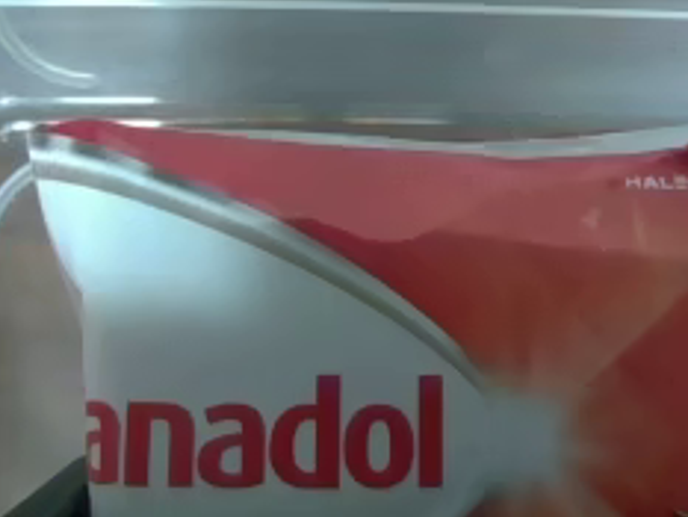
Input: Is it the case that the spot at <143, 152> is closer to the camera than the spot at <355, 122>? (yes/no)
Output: Yes
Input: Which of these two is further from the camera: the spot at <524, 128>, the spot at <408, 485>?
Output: The spot at <524, 128>
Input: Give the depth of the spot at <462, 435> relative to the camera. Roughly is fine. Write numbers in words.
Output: Eight centimetres
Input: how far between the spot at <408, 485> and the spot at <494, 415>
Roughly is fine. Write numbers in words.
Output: One centimetre
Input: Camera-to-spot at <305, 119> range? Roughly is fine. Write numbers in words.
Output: Twenty centimetres
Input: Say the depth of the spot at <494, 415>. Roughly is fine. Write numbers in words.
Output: Eight centimetres
